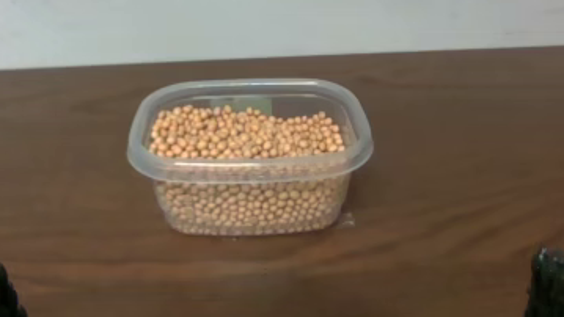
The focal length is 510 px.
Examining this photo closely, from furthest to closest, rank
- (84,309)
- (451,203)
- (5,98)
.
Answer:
(5,98) > (451,203) > (84,309)

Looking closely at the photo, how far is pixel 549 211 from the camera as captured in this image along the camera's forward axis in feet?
1.261

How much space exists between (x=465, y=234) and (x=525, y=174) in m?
0.100

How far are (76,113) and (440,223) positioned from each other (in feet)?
1.172

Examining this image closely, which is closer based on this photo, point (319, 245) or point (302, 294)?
point (302, 294)

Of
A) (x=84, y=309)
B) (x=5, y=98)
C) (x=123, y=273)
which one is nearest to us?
(x=84, y=309)

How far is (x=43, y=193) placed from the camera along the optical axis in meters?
0.396

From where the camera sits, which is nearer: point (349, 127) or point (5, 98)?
point (349, 127)

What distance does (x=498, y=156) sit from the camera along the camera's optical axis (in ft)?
1.454

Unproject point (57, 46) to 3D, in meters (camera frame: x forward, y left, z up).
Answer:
(0.576, 0.262, 0.131)

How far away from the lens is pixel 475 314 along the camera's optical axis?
306 mm

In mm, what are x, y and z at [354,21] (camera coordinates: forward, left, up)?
(604, -86, 164)

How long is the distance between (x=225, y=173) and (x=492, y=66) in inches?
16.62

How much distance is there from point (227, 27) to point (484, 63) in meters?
0.306

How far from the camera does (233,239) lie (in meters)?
0.356

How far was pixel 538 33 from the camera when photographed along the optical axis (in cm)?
64.2

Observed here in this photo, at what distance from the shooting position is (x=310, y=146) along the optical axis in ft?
1.148

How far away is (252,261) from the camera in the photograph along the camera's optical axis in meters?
0.339

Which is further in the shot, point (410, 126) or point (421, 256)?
point (410, 126)

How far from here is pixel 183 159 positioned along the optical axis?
1.020 ft

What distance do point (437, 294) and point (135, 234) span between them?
0.203 m

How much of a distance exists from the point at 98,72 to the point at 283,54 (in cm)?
22.0

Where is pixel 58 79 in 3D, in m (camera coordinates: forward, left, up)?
(0.568, 0.255, 0.091)
